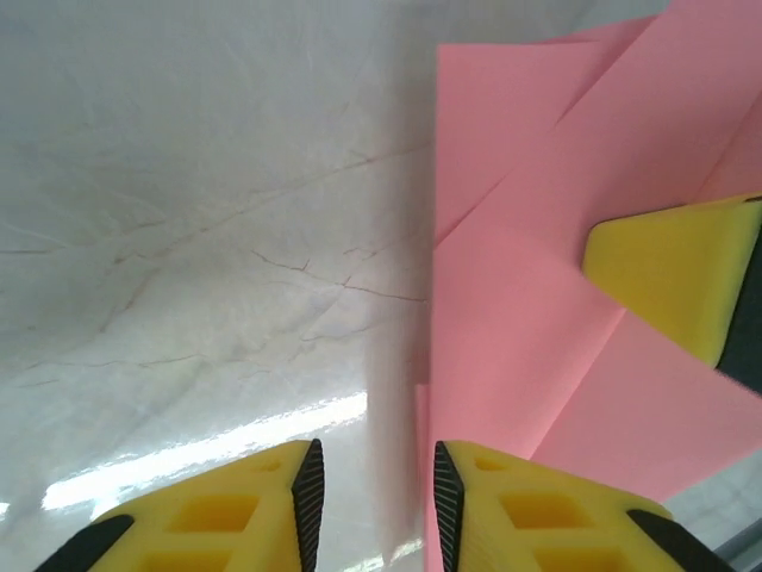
By how much, and which way, is the pink paper at [524, 240] off to the side of the gripper?
Answer: right by 50 mm
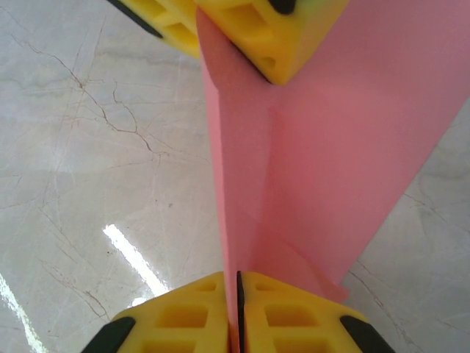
By how much, and which way, is the paper at [330, 147] off to the side of the gripper?
Answer: right by 35 mm
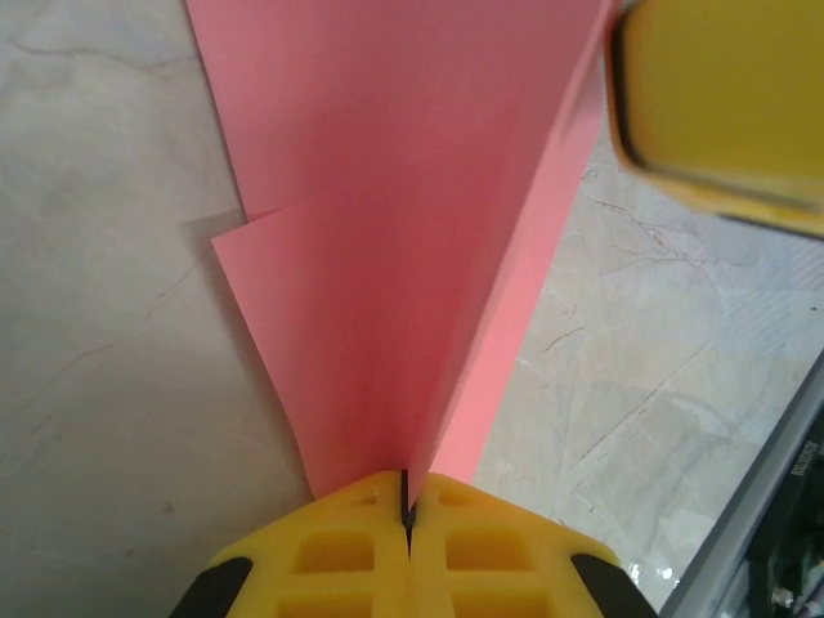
By how much, and which way, is the rail at [743, 519] off to the side of the gripper?
Answer: right by 180 mm
